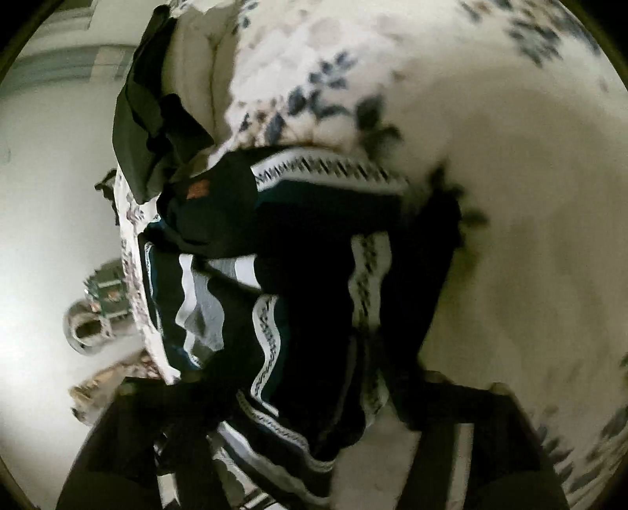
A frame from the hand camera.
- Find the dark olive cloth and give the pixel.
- (137, 130)
